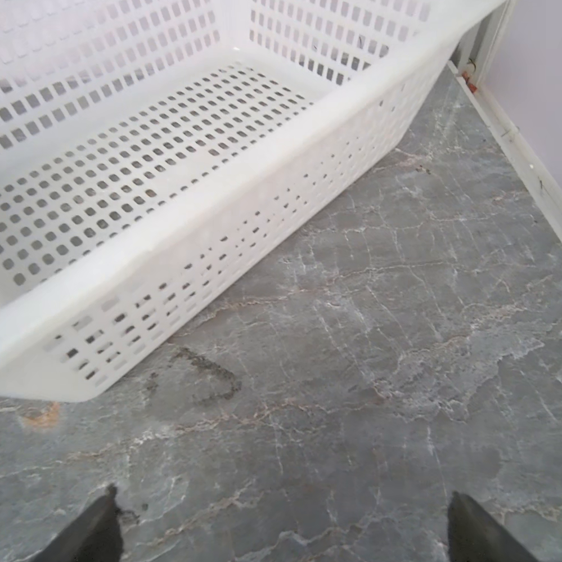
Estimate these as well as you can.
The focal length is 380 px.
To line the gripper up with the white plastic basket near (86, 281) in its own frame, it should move 5.5 centimeters to the left and 4.6 centimeters up.
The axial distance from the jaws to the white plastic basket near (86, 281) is 3.6 centimeters.
